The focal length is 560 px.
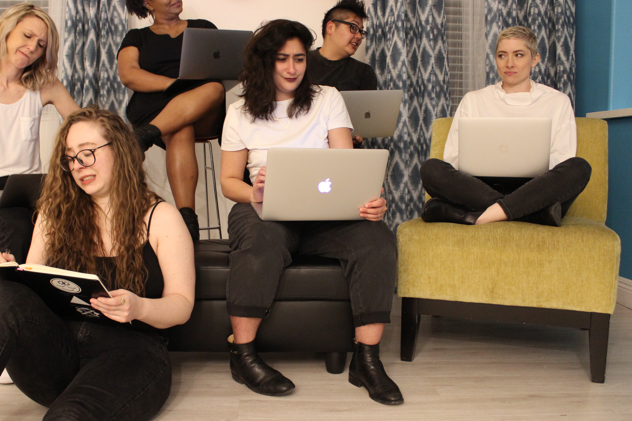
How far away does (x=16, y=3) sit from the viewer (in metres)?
2.99

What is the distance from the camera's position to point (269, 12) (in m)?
3.21

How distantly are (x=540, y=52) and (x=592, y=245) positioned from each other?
1840 mm

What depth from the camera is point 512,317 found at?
1747mm

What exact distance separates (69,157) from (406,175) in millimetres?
2141

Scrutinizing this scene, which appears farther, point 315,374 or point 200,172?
point 200,172

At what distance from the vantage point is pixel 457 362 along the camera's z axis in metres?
1.84

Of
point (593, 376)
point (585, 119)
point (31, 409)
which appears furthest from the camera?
point (585, 119)

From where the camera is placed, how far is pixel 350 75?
2.68 meters

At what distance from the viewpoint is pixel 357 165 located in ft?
4.91

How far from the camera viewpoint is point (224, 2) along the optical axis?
3177 millimetres

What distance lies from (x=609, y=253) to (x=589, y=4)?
74.4 inches

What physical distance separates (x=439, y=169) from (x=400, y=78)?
123 cm

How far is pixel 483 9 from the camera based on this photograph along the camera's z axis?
10.5ft

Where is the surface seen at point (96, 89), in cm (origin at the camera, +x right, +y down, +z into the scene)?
(-123, -68, 306)

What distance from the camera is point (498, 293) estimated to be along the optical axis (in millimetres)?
1734

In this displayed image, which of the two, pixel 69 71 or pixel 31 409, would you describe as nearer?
pixel 31 409

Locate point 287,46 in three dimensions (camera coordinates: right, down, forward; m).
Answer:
(-0.10, -0.55, 1.84)

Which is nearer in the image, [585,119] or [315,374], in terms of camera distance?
[315,374]

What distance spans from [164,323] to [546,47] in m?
2.76

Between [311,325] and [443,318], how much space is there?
904 mm

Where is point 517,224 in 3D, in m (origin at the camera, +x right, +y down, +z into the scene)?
(0.63, 0.04, 1.77)

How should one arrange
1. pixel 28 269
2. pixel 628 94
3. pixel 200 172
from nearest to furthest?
pixel 28 269
pixel 628 94
pixel 200 172
